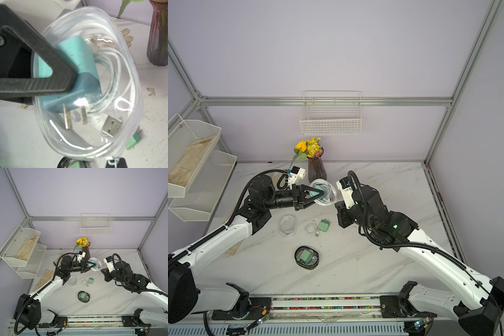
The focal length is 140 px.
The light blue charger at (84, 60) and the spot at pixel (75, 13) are 4.1 cm apart.
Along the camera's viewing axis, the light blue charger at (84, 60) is 10.0 cm out.
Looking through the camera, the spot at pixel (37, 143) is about 46.3 cm away.
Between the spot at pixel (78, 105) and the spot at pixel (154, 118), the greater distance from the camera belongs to the spot at pixel (154, 118).
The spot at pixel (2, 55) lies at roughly 11.8 cm from the camera.
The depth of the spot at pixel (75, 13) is 11.6 cm.
